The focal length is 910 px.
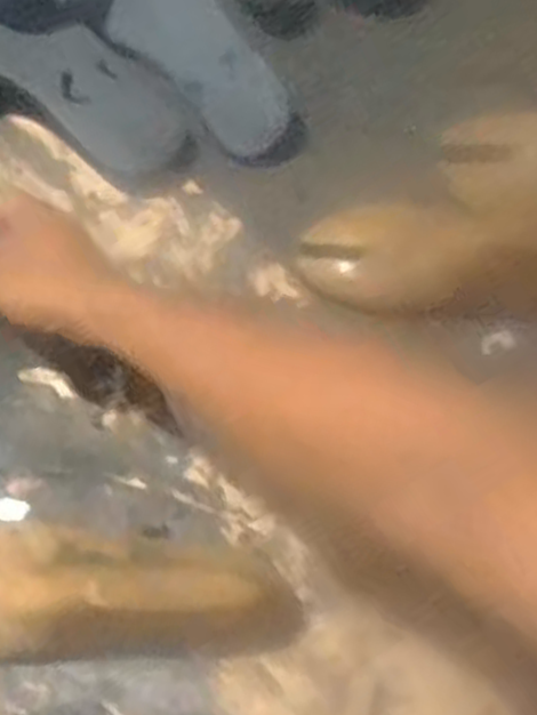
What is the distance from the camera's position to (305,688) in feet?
1.861

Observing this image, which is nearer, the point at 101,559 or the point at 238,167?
the point at 101,559

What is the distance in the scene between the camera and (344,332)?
2.078ft

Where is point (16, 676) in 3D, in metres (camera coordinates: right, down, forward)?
(-0.158, 0.199, 0.572)

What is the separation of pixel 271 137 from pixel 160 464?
24.7 centimetres

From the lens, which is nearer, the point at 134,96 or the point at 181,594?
the point at 181,594

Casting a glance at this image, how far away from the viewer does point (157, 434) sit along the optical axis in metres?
0.619

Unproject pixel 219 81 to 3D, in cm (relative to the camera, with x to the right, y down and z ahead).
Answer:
(-3.6, -20.2, 65.7)

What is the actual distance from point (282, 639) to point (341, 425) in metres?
0.235

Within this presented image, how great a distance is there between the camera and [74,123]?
643mm

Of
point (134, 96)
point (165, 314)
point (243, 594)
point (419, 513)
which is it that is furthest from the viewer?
point (134, 96)

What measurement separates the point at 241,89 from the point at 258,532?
12.44 inches

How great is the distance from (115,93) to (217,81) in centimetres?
7.4

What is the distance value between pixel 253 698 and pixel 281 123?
0.390 metres

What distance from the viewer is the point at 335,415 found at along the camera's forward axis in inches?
15.47

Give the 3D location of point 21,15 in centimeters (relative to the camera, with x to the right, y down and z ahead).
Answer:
(-17.6, -24.3, 63.2)

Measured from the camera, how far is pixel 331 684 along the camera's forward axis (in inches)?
22.38

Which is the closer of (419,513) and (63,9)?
(419,513)

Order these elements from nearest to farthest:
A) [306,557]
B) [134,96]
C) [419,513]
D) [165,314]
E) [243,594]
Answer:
[419,513]
[165,314]
[243,594]
[306,557]
[134,96]

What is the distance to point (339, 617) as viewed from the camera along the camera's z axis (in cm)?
57.9

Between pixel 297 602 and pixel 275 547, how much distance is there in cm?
3.6

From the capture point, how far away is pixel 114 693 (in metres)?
0.564

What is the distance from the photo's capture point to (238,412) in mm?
427
